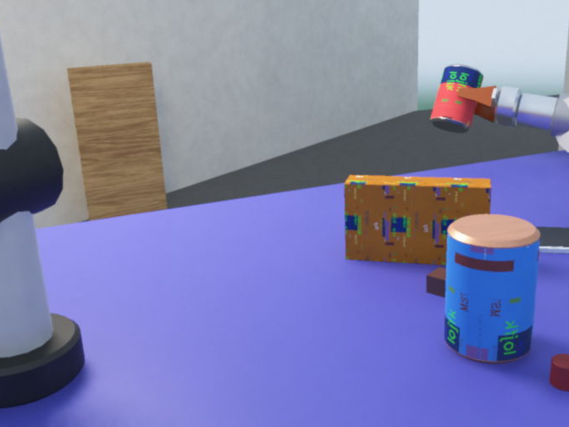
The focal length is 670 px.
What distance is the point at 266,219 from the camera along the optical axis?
93.9cm

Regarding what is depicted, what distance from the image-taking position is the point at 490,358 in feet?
1.81

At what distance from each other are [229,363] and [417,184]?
30.1 cm

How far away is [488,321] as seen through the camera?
54.1 centimetres

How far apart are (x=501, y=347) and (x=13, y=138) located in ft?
1.38

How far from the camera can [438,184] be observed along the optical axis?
73.5cm

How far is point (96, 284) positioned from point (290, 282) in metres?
0.22

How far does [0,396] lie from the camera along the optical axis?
0.52m

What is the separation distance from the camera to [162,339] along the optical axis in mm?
625

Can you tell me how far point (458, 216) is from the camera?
0.73m

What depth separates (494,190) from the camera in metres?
1.02

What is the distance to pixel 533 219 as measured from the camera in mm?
890

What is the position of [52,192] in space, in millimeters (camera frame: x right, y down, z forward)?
(-186, -17, 538)

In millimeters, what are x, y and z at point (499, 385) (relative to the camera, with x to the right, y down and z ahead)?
(170, 136, 525)

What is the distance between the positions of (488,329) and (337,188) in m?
0.55

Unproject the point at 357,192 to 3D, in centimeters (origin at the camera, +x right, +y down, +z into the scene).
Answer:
(8.3, -2.4, 75.6)
